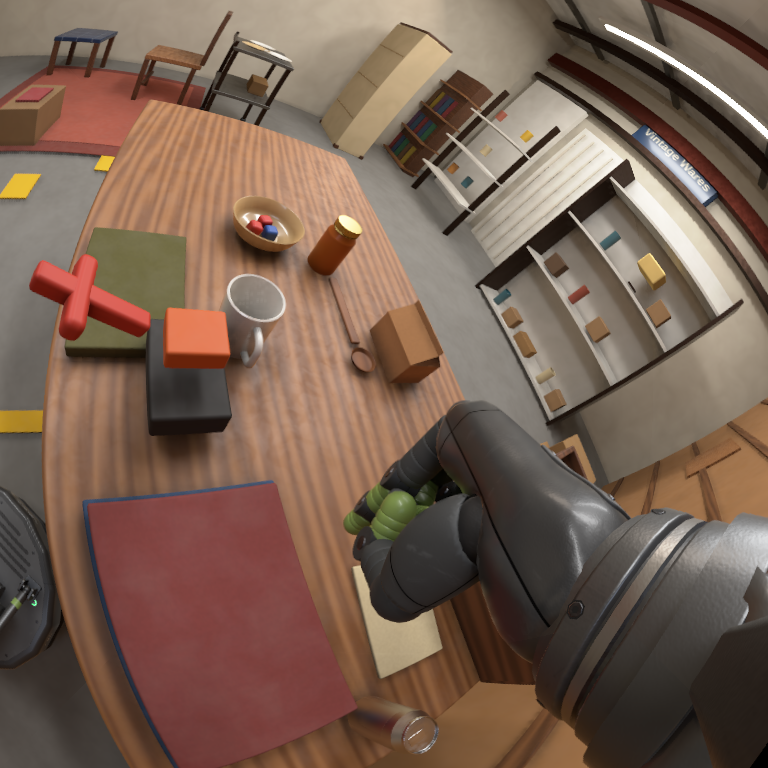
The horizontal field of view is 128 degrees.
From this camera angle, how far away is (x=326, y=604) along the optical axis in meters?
0.388

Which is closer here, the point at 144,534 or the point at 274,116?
the point at 144,534

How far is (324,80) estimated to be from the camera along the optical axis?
343.7 cm

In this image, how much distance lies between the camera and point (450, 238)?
160.97 inches

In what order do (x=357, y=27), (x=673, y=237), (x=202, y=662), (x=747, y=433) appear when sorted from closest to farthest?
(x=202, y=662)
(x=747, y=433)
(x=673, y=237)
(x=357, y=27)

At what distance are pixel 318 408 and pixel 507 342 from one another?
325.2 centimetres

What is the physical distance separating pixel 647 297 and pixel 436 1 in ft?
15.545

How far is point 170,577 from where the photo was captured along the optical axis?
0.250 m

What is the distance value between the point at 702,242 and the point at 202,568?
16.439ft

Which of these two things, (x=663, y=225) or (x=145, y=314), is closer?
(x=145, y=314)

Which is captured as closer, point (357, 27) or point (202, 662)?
point (202, 662)

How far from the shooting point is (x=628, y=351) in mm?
2754

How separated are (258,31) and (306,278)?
473.4 centimetres

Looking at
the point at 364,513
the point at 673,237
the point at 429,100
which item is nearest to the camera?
the point at 364,513

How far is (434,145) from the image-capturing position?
4.261 meters

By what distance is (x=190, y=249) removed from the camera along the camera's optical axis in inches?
20.93

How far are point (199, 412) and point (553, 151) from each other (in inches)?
228.74

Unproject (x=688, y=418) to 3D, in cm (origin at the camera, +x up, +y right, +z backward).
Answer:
(-40.5, 357.5, -289.5)

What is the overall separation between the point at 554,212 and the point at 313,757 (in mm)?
5281

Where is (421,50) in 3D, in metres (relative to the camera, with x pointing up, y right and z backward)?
(3.724, 0.419, -2.523)

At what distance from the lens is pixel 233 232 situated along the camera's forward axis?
0.621 m

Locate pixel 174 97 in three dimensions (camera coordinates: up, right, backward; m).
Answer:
(2.839, -2.076, -2.091)

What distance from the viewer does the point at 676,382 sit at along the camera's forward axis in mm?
3022
